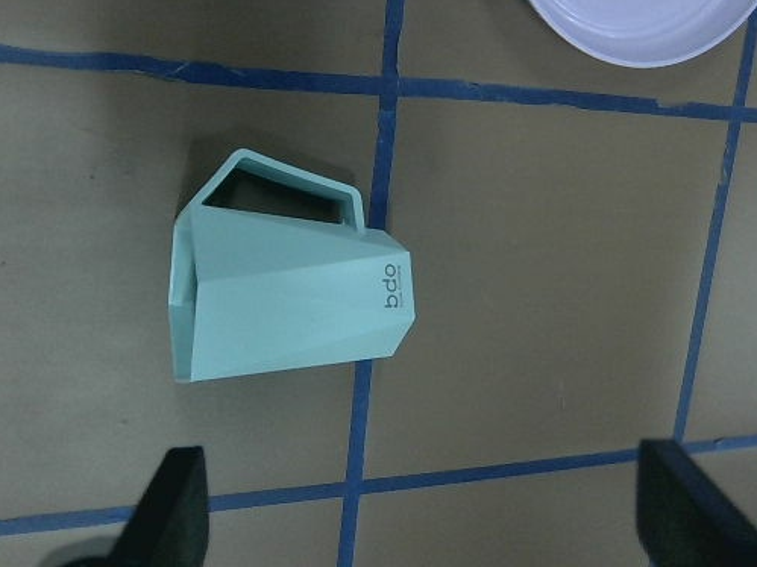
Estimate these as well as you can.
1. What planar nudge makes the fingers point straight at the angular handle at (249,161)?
70mm left, 58mm up
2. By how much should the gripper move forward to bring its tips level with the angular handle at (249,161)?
191mm
